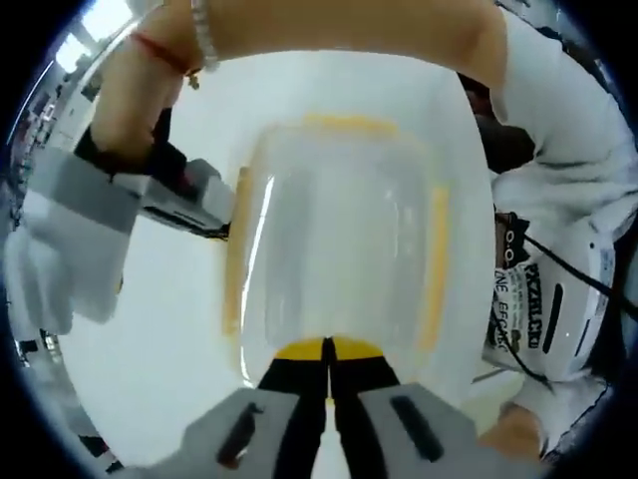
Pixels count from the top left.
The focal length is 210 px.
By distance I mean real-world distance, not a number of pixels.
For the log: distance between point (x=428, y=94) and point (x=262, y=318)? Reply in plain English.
Roughly 361 mm in a straight line.
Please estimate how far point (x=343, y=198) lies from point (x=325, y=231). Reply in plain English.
Approximately 38 mm.
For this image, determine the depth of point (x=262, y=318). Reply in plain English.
It's 200 mm away.
